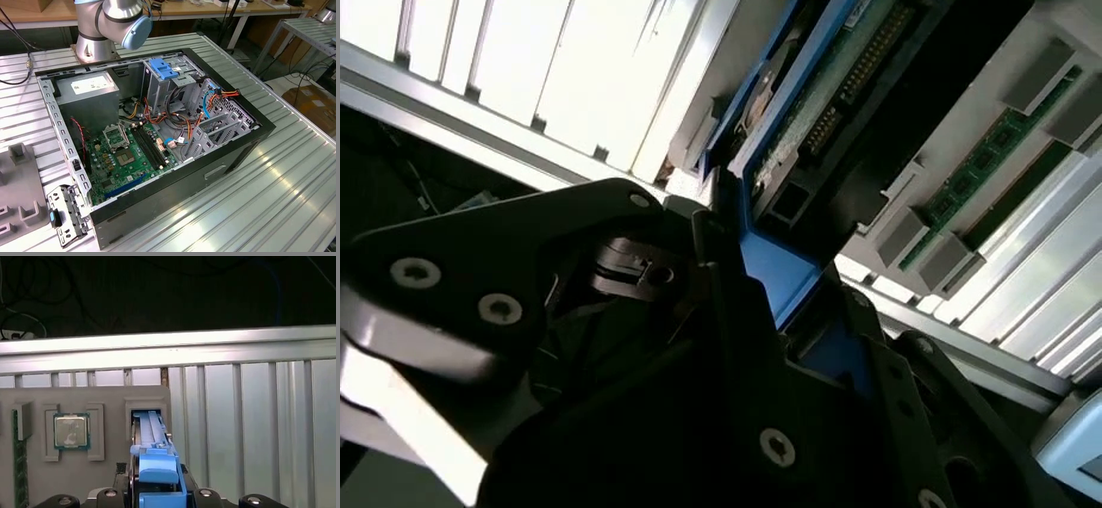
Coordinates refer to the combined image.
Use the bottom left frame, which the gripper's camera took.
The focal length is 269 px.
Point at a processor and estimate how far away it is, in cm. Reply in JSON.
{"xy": [71, 431], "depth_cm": 27.2}
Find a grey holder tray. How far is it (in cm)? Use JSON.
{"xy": [109, 399], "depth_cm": 28.4}
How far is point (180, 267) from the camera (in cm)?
111.3
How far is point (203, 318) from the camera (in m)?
1.121
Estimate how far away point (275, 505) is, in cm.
10.3
